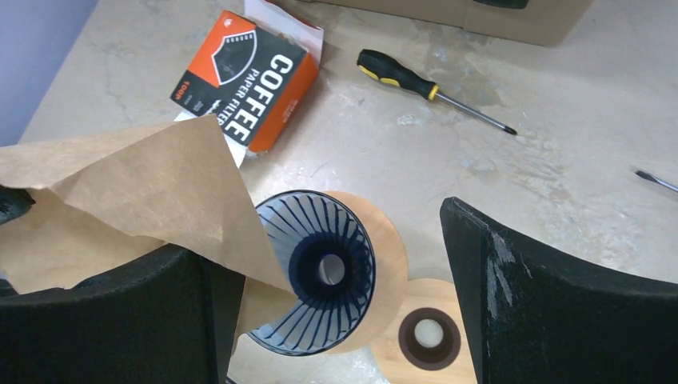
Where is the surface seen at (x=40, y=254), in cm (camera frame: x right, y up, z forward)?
(-11.2, -2.1, 12.6)

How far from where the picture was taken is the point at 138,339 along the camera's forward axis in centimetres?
7.1

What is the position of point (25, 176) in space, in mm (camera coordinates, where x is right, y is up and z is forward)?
(-99, 6, 107)

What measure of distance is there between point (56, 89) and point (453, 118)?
59.6cm

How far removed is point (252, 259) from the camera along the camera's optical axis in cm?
11.6

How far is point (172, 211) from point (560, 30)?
405mm

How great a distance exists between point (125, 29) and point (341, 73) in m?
0.357

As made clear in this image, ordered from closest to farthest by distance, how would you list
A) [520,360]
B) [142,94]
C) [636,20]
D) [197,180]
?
[520,360]
[197,180]
[636,20]
[142,94]

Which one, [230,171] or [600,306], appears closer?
[600,306]

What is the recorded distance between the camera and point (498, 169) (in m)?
0.382

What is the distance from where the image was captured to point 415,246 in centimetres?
38.8

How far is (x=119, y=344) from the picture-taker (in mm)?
65

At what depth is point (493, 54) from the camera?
0.403 m

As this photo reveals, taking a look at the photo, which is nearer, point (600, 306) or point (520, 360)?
point (600, 306)

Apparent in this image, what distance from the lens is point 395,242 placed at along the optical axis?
25.4 cm

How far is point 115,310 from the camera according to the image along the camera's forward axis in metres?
0.065

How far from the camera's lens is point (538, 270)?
2.98 inches

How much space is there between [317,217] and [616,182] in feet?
1.066

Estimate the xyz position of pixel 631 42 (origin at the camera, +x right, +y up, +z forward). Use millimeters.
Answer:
(312, 168, 374)

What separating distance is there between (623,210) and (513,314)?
35.9 cm

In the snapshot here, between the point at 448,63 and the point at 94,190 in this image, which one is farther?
the point at 448,63

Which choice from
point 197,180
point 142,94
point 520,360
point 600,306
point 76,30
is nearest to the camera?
point 600,306

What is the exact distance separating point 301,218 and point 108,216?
0.485ft
